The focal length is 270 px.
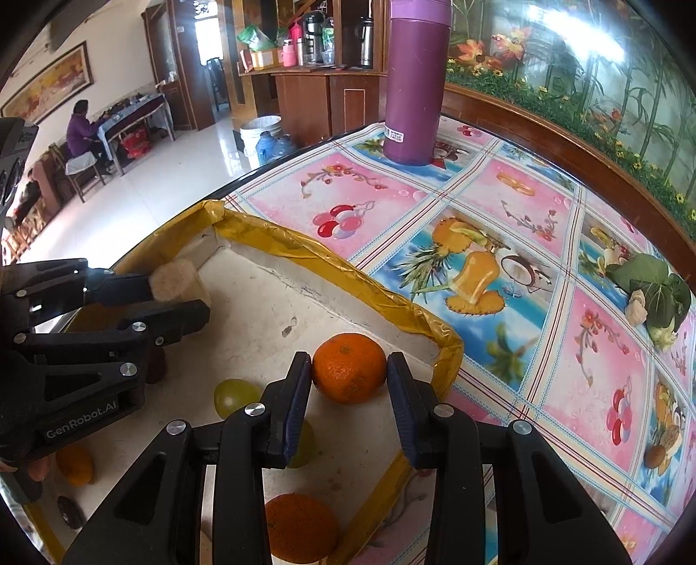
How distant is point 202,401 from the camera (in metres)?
0.13

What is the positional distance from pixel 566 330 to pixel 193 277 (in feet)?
0.83

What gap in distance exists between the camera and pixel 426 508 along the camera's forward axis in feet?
0.31

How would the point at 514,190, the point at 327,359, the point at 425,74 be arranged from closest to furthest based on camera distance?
1. the point at 327,359
2. the point at 425,74
3. the point at 514,190

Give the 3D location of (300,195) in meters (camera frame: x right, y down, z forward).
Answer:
(-0.043, -0.089, 0.240)

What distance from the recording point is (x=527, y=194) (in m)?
0.25

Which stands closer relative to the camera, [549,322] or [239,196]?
[549,322]

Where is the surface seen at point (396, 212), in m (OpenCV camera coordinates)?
(0.043, -0.067, 0.222)

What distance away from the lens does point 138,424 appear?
0.369 feet

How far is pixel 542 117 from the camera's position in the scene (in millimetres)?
639

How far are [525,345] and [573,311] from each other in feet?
0.23

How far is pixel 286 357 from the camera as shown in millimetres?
144

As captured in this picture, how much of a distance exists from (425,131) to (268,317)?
0.808 ft

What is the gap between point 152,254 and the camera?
0.14m

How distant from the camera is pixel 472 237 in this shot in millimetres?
203

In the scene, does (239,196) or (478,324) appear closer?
(478,324)

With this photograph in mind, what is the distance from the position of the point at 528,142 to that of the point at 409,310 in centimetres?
107.0

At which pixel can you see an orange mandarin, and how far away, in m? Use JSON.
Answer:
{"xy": [349, 367], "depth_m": 0.107}
